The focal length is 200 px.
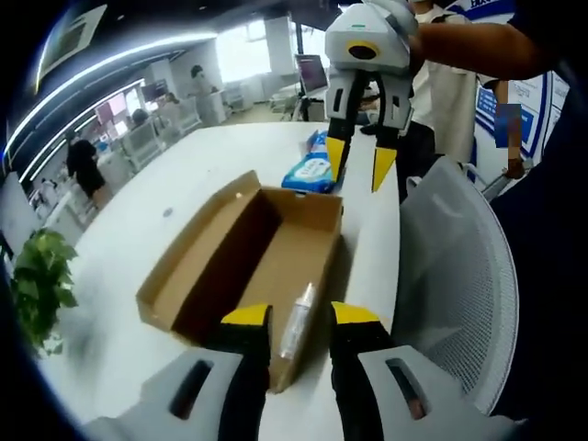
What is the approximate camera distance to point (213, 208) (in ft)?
1.376

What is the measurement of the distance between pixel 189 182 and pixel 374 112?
5.120 feet

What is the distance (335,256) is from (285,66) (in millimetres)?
4953

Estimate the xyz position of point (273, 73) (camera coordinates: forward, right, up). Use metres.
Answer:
(3.734, -0.678, 3.570)

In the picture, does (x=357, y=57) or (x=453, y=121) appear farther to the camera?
(x=453, y=121)

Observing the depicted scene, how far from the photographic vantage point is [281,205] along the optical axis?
0.366 meters

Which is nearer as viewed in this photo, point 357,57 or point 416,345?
point 357,57

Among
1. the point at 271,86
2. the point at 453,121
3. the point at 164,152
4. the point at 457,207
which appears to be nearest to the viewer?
the point at 457,207

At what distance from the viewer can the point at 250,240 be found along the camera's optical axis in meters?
0.333

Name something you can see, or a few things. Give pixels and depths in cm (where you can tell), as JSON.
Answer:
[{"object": "person", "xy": [459, 83]}, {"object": "white label strip", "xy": [296, 319], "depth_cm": 23.6}, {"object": "blue soft pack", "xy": [310, 172], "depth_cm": 45.5}, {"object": "open brown cardboard shoe box", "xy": [275, 241], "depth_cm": 36.9}, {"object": "white mesh chair", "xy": [459, 276]}, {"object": "white table", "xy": [165, 217], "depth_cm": 46.0}]

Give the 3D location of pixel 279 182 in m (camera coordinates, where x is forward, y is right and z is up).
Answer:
(0.506, -0.056, 0.097)

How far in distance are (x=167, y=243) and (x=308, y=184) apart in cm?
36.9

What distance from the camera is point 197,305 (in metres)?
0.220

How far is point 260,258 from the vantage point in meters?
0.345

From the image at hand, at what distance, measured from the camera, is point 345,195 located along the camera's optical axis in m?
0.447

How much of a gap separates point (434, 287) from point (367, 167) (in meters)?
0.388

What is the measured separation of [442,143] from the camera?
613 millimetres

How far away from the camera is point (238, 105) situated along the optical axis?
3.945 meters
